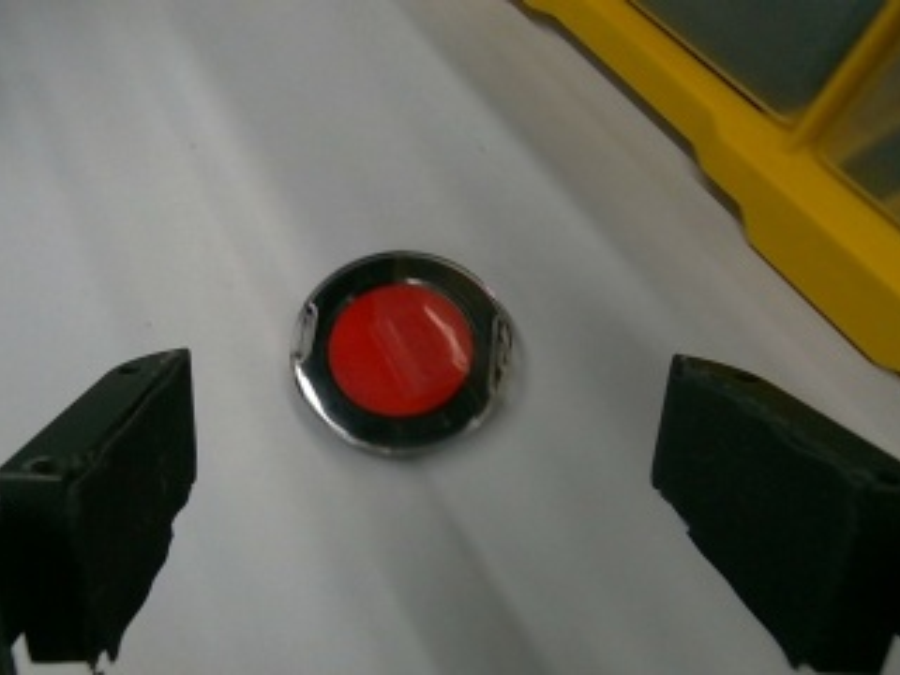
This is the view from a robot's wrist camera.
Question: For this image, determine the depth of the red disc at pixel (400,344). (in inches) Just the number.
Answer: 6.8

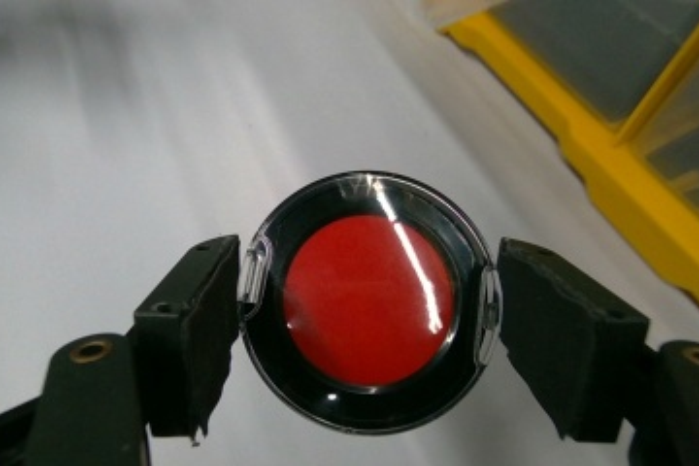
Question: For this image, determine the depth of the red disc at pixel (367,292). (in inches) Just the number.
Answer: 3.7

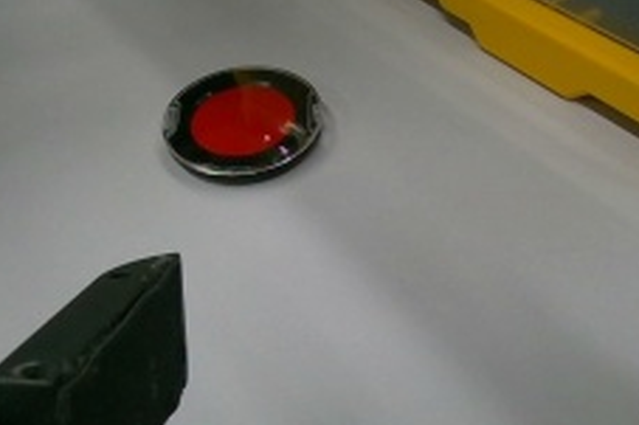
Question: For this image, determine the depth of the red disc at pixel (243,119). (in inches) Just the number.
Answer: 9.3

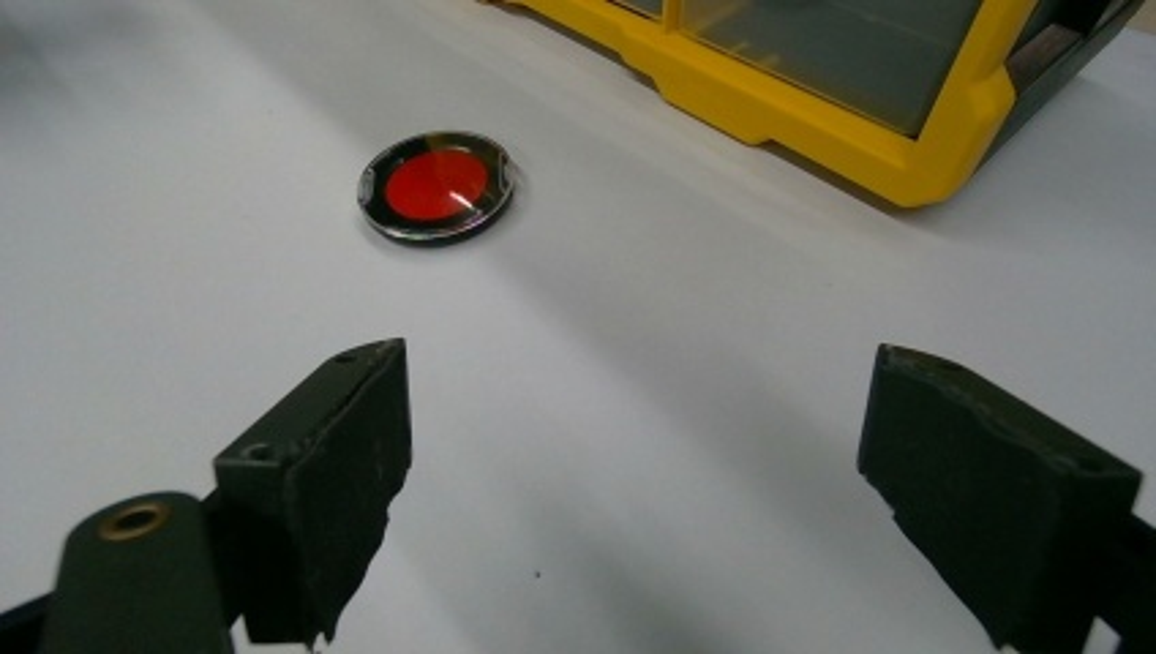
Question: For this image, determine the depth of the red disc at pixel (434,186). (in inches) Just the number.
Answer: 9.2

